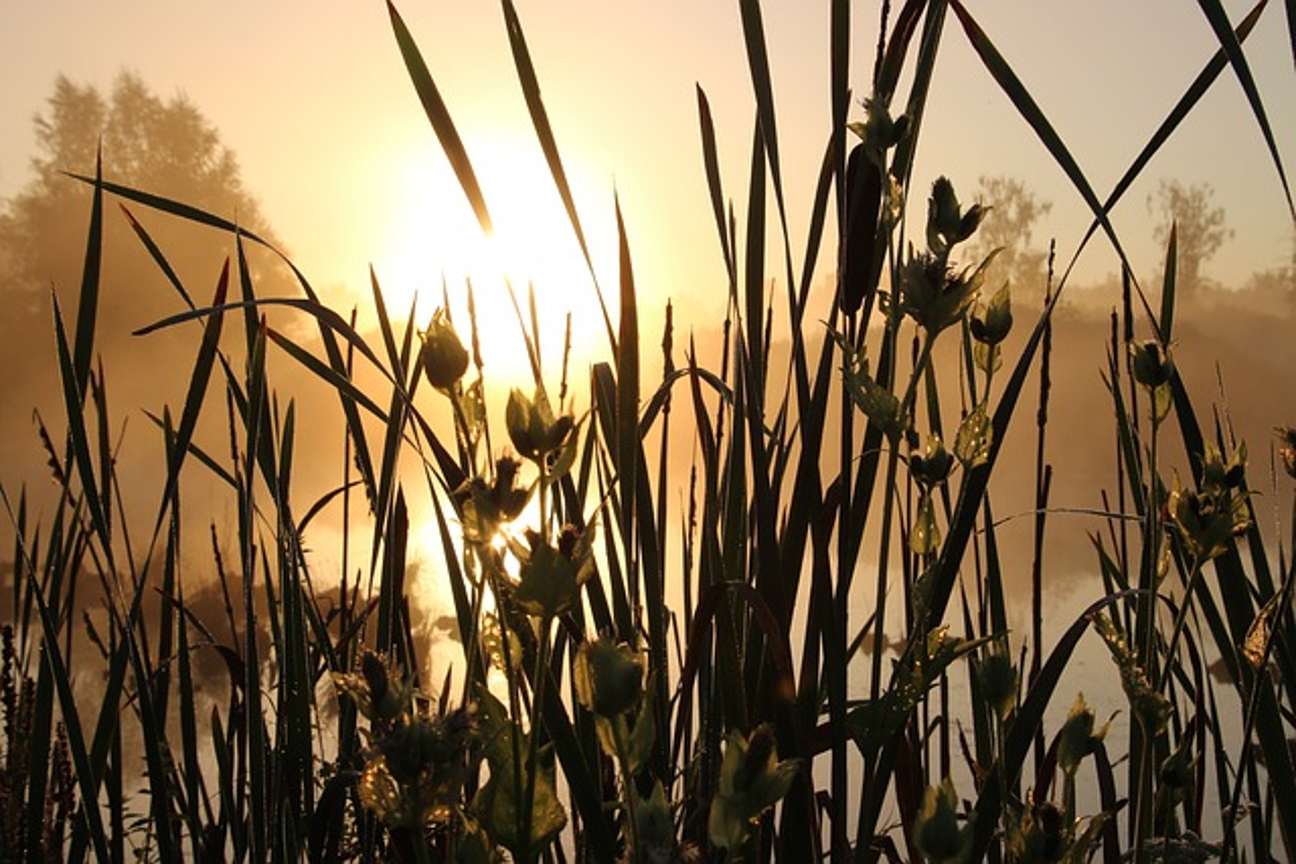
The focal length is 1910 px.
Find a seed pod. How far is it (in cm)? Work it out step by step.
Position in the image: (859, 229)
Edge pixels: (851, 314), (865, 144)
Apparent span = sqrt((865 - 851)**2 + (314 - 144)**2) = 171 px
Real span ~ 11.2 cm
Distance = focal length * real span / apparent span = 1910 * 11.2 / 171 = 125.1 cm
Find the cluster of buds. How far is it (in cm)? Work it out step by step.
Position in the image: (410, 747)
Edge pixels: (367, 652), (442, 824)
Apparent span = sqrt((442 - 367)**2 + (824 - 652)**2) = 188 px
Real span ~ 9.1 cm
Distance = focal length * real span / apparent span = 1910 * 9.1 / 188 = 92.5 cm
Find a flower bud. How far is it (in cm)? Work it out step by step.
Position in the image: (442, 353)
Edge pixels: (438, 310), (446, 389)
Apparent span = sqrt((446 - 438)**2 + (389 - 310)**2) = 79 px
Real span ~ 4.1 cm
Distance = focal length * real span / apparent span = 1910 * 4.1 / 79 = 99.1 cm
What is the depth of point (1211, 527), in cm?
108.1
